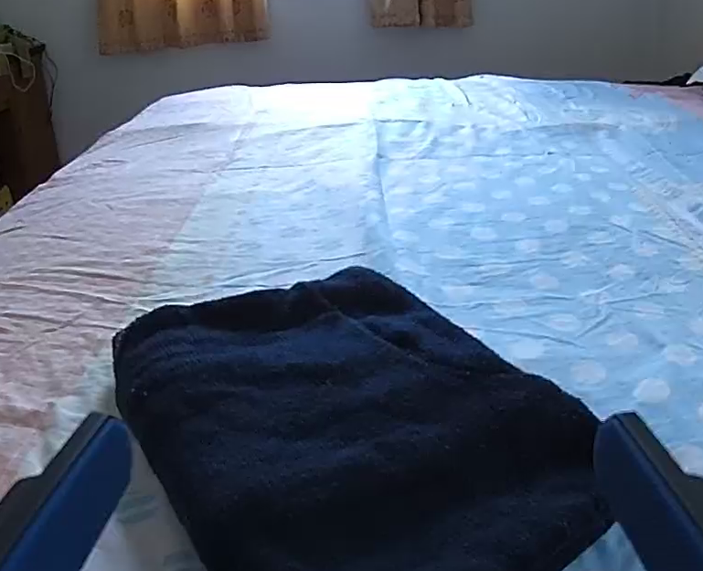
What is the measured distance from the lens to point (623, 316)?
0.409m

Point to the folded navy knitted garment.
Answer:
(357, 483)

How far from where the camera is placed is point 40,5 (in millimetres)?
2001

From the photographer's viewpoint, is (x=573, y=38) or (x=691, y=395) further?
(x=573, y=38)

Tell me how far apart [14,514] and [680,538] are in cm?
10.1

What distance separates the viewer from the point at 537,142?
0.840 m

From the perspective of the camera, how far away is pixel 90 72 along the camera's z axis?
2.152 m

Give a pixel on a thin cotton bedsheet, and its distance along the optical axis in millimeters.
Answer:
(558, 218), 582 millimeters

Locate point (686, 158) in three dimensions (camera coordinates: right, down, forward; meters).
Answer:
(0.538, -0.198, 0.766)

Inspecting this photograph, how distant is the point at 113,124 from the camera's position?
2256 mm

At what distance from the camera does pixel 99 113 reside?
2234mm

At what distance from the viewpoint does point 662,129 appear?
0.915 meters

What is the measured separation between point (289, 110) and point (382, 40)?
3.905 ft

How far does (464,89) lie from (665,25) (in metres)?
1.438

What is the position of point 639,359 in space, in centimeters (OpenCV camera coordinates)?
(20.5, 5.5, 35.9)

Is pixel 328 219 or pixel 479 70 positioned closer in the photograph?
pixel 328 219

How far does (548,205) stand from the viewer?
0.616 metres

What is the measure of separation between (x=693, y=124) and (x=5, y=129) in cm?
233.9
